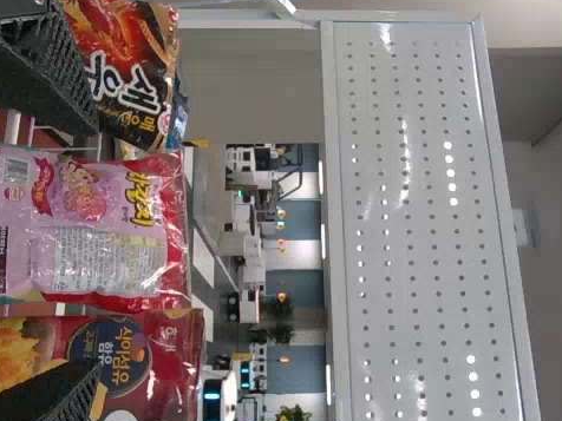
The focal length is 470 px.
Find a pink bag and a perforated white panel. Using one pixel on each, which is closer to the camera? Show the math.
Pink bag: at (64, 223), depth: about 39.7 cm
Perforated white panel: at (418, 271), depth: about 46.2 cm
Compare the depths: 39.7 < 46.2
Closer to the camera: pink bag
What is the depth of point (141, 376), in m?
0.405
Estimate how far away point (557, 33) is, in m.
1.798
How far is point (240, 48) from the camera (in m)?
1.881
